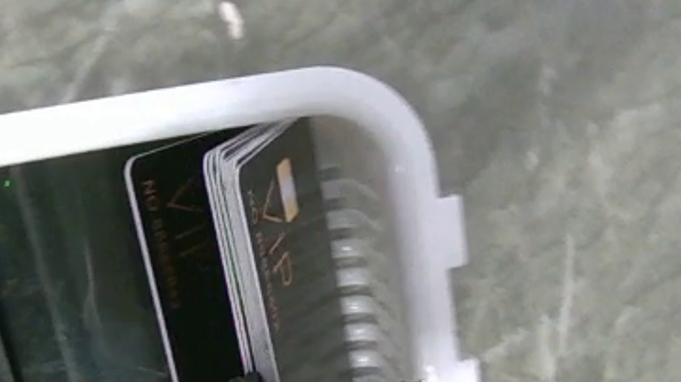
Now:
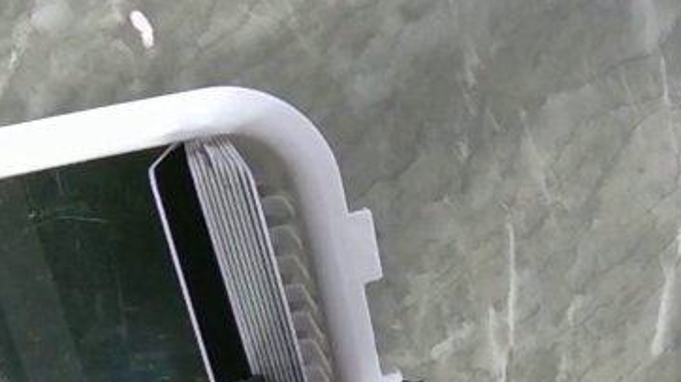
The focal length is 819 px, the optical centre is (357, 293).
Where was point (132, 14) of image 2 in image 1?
[223, 4]
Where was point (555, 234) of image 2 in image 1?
[612, 246]
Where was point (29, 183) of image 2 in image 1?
[111, 157]
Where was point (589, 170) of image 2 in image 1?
[650, 185]
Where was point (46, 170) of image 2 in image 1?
[127, 146]
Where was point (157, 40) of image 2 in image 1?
[245, 33]
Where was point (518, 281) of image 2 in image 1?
[573, 290]
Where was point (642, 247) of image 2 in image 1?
out of view
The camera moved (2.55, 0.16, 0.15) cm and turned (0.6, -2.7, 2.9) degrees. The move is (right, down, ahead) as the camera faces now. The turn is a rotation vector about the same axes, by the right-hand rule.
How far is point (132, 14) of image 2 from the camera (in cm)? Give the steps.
In image 1: (223, 4)
Lens distortion: small
With the camera's turn undone = (223, 4) rotated by (-0.6, 2.7, -2.9) degrees = (249, 22)
Shift in x = 249 - 132 = 117 px
Pixels from centre = 249 - 357 = -108 px
Depth = (focal length · move right - pixels from centre · move ahead) / shift = (819 · 2.55 - (-108) · 0.15) / 117 = (2088.45 - (-16.2)) / 117 = 2104.65 / 117 = 18.0 cm
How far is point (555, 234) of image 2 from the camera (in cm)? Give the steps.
In image 1: (612, 246)
Lens distortion: small
With the camera's turn undone = (612, 246) rotated by (-0.6, 2.7, -2.9) degrees = (652, 240)
Shift in x = 652 - 555 = 97 px
Pixels from centre = 652 - 357 = 295 px
Depth = (focal length · move right - pixels from centre · move ahead) / shift = (819 · 2.55 - 295 · 0.15) / 97 = (2088.45 - 44.25) / 97 = 2044.2 / 97 = 21.1 cm
